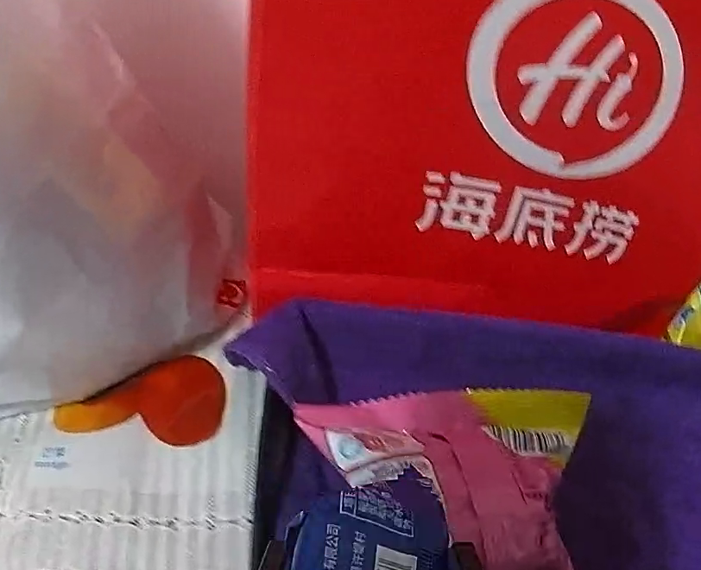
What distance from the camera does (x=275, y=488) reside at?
0.162 m

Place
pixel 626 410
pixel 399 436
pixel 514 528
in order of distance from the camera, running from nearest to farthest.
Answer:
pixel 514 528 < pixel 399 436 < pixel 626 410

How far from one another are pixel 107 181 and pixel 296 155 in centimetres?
6.7

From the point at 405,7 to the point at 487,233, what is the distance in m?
0.098

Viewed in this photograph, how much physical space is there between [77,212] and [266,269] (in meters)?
0.084

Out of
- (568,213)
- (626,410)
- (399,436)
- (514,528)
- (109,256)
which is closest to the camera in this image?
(514,528)

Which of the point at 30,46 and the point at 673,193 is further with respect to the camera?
the point at 673,193

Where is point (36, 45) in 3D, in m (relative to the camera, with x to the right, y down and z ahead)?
(-0.096, -0.082, 0.134)

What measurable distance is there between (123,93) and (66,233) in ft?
0.206

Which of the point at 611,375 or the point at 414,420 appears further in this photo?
the point at 611,375

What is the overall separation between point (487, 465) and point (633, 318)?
14.4cm

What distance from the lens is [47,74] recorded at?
0.140 m

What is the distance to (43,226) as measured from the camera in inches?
5.97

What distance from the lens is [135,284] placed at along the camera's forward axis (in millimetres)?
198

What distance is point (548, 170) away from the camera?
0.628 ft

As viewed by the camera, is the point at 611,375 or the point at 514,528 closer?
the point at 514,528

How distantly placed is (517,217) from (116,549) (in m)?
0.202

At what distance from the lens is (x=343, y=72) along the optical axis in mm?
166

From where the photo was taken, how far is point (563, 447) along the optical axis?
0.165 meters

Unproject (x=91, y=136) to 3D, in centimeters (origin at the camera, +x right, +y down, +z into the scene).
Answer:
(-8.7, -5.6, 16.4)

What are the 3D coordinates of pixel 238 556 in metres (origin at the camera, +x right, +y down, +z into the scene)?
(-0.042, 0.097, 0.172)

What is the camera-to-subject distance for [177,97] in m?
0.256

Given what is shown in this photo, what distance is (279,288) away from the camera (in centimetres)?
22.6
